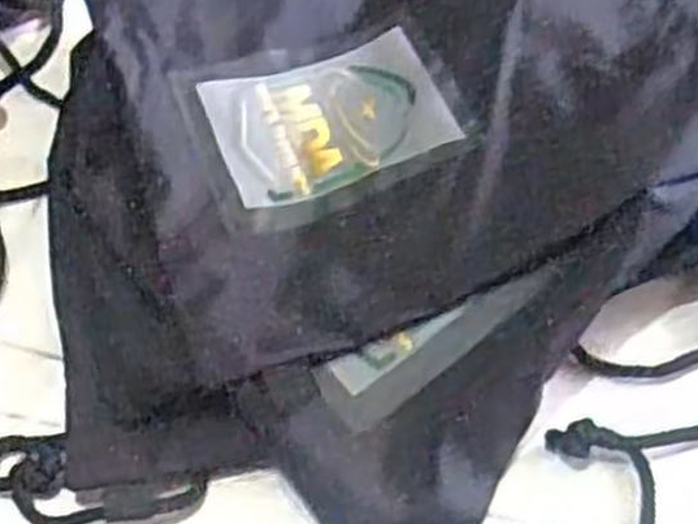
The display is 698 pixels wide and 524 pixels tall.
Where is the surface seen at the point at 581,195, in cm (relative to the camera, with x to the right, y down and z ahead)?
(12.0, -3.5, 54.5)

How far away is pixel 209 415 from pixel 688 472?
237 mm

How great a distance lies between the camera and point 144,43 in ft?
2.008

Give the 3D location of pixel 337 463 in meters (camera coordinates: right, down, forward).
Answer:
(-0.006, 0.099, 0.514)

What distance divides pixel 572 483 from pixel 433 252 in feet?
0.436

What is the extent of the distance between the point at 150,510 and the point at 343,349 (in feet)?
0.410

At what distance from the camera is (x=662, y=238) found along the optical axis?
0.527 m

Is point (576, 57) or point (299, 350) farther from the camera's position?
point (576, 57)

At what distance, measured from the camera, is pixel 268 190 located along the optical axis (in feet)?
1.886

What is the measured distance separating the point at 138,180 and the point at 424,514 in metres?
0.239

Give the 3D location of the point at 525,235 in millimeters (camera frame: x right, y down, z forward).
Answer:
(91, -14, 541)

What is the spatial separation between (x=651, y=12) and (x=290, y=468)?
0.334 meters

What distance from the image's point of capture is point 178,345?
535 millimetres

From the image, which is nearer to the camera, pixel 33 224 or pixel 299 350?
pixel 299 350

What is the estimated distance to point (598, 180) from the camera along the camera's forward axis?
54.6cm

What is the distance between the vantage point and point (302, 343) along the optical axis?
0.531 metres

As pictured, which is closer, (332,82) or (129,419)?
(129,419)

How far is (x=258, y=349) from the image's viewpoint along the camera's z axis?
532mm

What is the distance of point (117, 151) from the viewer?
0.584 m

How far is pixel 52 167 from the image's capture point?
1.938 ft

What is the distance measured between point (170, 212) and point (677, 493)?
297mm
